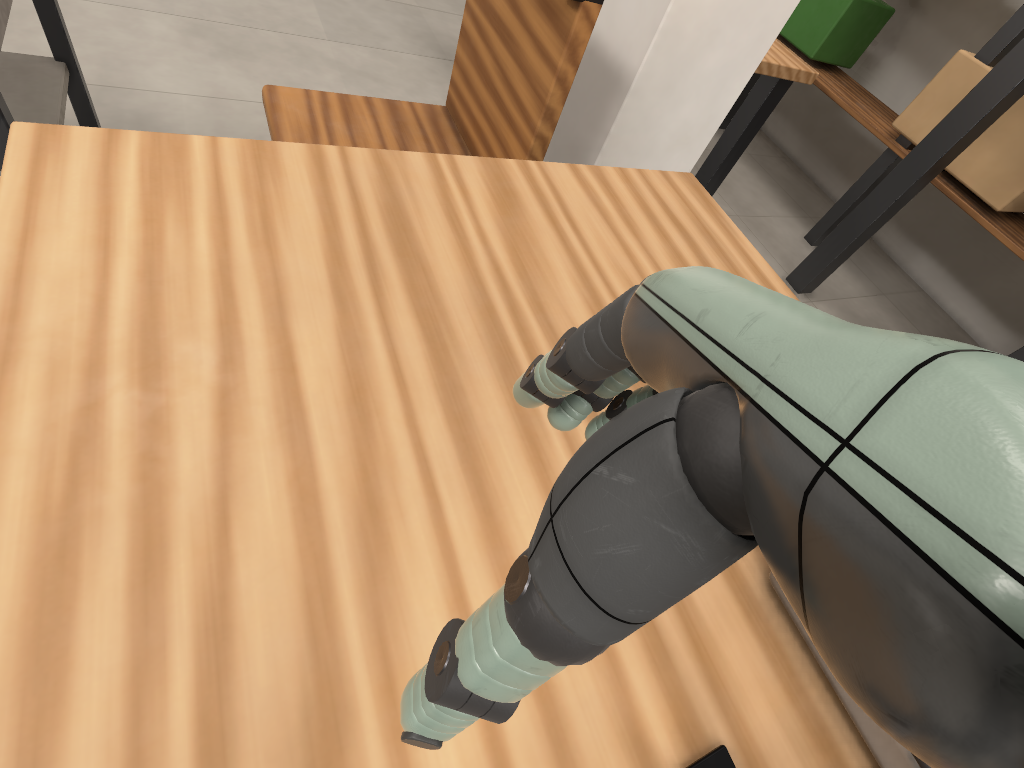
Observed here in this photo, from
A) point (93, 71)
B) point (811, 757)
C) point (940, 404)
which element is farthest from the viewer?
point (93, 71)

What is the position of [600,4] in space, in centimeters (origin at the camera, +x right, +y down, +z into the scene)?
(13.6, -58.3, 76.6)

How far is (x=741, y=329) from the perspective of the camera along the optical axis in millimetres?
95

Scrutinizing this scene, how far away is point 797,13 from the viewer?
2533 millimetres

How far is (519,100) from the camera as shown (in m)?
0.947

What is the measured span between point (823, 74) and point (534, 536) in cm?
332.1

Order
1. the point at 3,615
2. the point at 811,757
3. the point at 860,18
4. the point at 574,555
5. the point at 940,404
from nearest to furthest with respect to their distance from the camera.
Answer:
the point at 940,404, the point at 574,555, the point at 3,615, the point at 811,757, the point at 860,18

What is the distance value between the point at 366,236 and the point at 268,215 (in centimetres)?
10.2

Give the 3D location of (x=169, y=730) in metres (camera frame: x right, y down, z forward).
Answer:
(-0.194, 0.196, 0.283)

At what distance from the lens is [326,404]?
42.9 centimetres

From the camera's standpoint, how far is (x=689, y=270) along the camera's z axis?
135 mm

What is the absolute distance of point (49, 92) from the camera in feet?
3.686

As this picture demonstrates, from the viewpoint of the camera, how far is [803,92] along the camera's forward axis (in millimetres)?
3160

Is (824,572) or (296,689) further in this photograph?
(296,689)

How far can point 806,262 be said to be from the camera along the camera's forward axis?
2236 mm

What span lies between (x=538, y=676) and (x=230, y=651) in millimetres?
279

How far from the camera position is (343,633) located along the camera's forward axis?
33.6cm

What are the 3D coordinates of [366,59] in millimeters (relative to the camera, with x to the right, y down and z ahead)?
(-680, -1516, 2330)

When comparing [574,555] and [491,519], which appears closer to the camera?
[574,555]

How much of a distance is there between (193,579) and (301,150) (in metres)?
0.509

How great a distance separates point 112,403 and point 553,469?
35.5 centimetres

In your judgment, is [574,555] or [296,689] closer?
[574,555]

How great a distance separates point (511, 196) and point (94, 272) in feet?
1.566
